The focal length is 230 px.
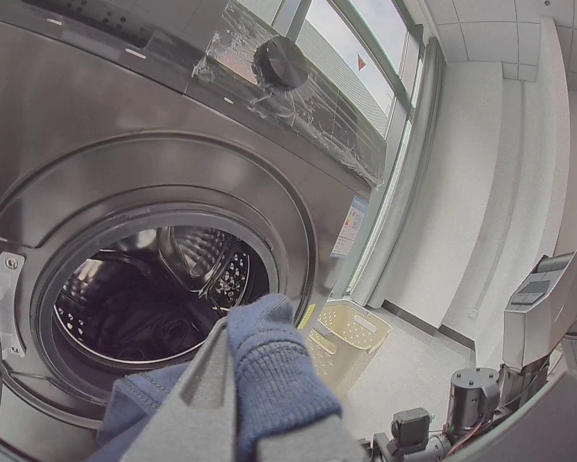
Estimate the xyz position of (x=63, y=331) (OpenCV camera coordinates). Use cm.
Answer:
(-28.5, 15.0, 21.1)

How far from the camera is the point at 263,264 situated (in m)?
0.312

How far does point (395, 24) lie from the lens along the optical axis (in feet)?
5.133

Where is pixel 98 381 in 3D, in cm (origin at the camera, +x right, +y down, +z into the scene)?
(-24.0, 22.0, 22.5)

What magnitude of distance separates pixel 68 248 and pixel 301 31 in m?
1.332

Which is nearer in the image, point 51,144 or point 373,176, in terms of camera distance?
point 51,144

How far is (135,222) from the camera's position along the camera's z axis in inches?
7.00

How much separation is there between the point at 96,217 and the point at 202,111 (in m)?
0.135

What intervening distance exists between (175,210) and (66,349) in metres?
0.250

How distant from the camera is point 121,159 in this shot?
0.155m

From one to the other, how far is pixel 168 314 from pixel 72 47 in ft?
1.338

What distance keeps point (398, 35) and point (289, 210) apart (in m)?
2.463

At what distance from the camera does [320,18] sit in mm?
1016

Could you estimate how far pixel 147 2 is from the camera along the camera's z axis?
104 mm

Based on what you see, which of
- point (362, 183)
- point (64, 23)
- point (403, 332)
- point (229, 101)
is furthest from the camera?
point (403, 332)

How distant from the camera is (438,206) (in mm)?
2088

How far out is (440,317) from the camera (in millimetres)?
1992

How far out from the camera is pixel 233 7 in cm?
15.8

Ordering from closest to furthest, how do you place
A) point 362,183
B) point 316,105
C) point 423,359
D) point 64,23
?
point 64,23 < point 316,105 < point 362,183 < point 423,359

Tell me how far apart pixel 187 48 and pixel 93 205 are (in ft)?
0.518

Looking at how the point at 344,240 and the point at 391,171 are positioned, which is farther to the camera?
the point at 391,171

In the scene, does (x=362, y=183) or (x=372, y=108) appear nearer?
(x=362, y=183)

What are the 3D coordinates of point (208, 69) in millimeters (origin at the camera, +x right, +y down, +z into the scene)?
(-65, -138, 162)
